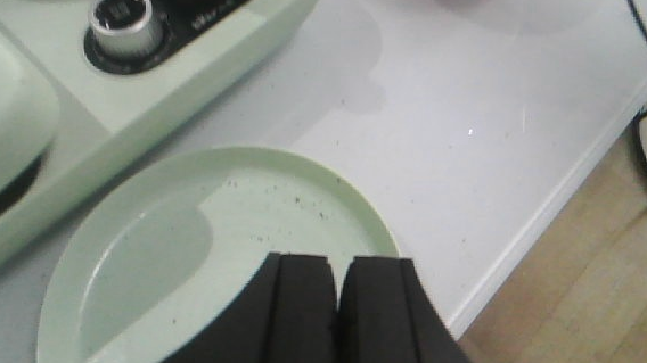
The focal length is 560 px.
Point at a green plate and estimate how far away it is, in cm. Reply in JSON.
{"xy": [170, 248], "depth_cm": 31.1}
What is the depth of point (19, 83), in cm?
23.4
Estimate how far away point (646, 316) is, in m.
1.096
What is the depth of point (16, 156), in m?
0.244
